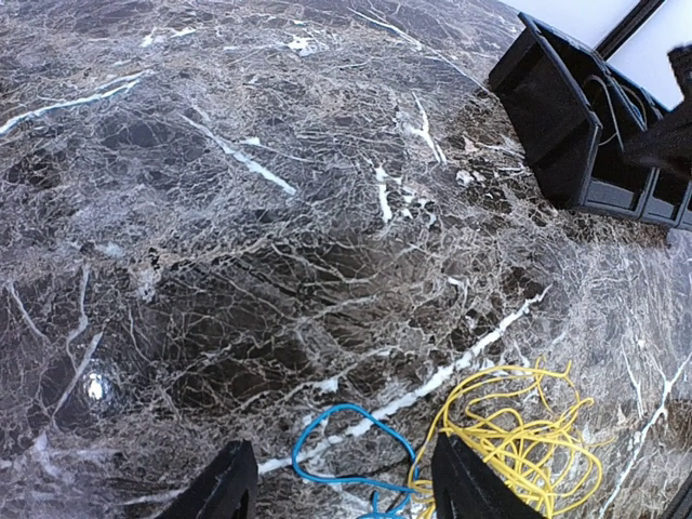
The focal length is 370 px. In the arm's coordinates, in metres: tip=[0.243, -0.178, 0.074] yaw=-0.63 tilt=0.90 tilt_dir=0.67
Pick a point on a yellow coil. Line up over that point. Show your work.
Yellow coil: at (520, 453)
Going straight down, the gripper lands at: (297, 445)
Error right in the image ~ 0.128 m
Error up in the image ~ -0.017 m
Image right, in the arm's axes = (cos(yaw), sin(yaw)) = (cos(-0.63), sin(-0.63)) = (0.808, -0.589)
Image up, in the arm's axes = (-sin(yaw), cos(yaw)) = (0.589, 0.808)
Move = error right * image right + error up * image up = 0.128 * (0.808, -0.589) + (-0.017) * (0.589, 0.808) = (0.093, -0.089) m
Target = tip + move = (0.243, -0.178) + (0.093, -0.089) = (0.336, -0.267) m
Distance to move = sqrt(0.093**2 + (-0.089)**2) = 0.129 m
Already lined up (within 0.02 m)? 0.129 >= 0.02, so no
